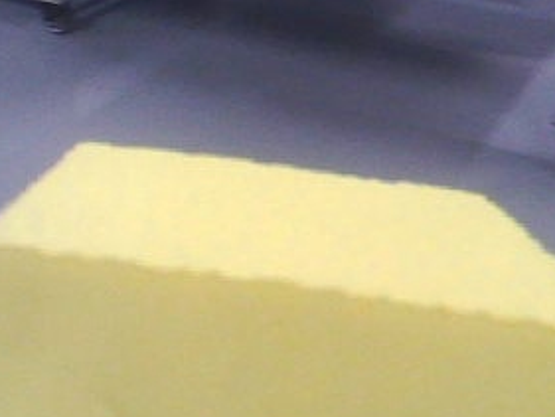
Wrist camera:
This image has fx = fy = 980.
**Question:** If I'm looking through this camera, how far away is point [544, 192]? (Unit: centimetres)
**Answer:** 198.7 cm

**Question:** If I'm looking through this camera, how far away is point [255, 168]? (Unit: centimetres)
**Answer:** 10.3 cm

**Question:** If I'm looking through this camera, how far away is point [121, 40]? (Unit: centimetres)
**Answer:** 261.7 cm

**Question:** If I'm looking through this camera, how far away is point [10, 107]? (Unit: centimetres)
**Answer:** 231.3 cm

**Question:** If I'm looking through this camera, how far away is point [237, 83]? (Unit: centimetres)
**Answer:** 239.3 cm

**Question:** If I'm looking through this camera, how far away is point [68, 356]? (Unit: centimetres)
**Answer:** 8.0 cm

